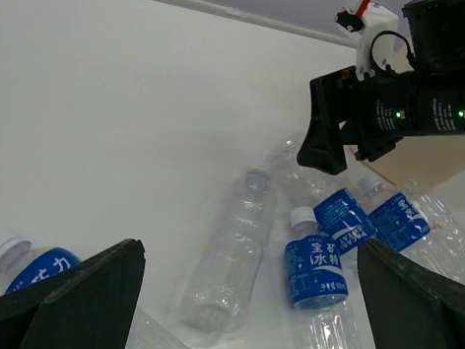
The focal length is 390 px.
Q: is the labelled bottle at pixel 216,302 thinner than 12 centimetres across
A: Yep.
